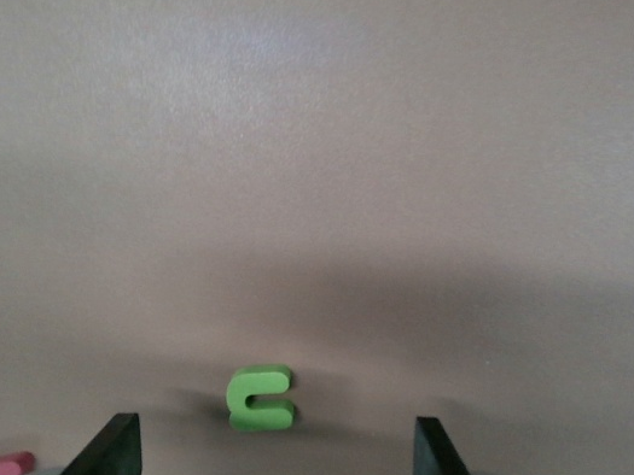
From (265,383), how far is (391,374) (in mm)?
48

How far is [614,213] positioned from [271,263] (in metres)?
0.126

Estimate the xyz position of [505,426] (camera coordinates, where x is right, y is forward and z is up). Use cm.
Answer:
(7.3, 17.8, -7.4)

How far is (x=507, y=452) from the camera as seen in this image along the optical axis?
180 mm

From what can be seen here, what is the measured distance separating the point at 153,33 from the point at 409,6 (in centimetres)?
8.9

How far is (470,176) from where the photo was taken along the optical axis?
169mm

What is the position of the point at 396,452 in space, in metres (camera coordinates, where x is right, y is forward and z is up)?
(0.032, 0.181, -0.085)

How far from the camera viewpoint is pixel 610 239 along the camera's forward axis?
0.170 meters

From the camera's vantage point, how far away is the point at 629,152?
16.7cm

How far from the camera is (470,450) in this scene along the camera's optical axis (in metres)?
0.180

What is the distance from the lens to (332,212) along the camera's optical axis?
171 millimetres

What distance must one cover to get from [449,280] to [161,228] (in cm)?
10.9

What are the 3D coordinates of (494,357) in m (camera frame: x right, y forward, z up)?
(0.067, 0.176, -0.046)

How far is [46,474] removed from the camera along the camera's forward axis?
0.574ft

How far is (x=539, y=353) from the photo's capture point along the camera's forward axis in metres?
0.175

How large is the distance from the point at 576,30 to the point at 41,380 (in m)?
0.237

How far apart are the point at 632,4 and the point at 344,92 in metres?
0.101

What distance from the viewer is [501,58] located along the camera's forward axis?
0.539 ft
